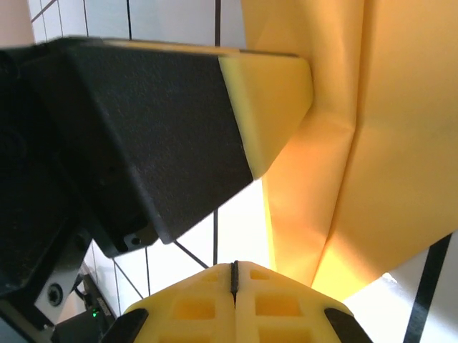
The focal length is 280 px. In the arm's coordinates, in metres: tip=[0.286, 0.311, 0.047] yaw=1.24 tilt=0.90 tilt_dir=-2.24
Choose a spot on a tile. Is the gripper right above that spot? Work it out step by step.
Tile: pixel (172, 21)
Going straight down, the gripper lands at: (301, 246)
Error right in the image ≈ -0.085 m
Error up in the image ≈ 0.105 m
Image right, in the arm's axes = (cos(yaw), sin(yaw)) = (cos(1.24), sin(1.24)) = (0.325, 0.946)
Image up, in the arm's axes = (-sin(yaw), cos(yaw)) = (-0.946, 0.325)
Move = error right × image right + error up × image up = -0.085 × (0.325, 0.946) + 0.105 × (-0.946, 0.325) = (-0.127, -0.046) m
New position = tip + move = (0.286, 0.311) + (-0.127, -0.046) = (0.159, 0.265) m
Length of the move = √((-0.127)² + (-0.046)²) = 0.135 m
Lined up (within 0.02 m)? 0.135 ≥ 0.02, so no
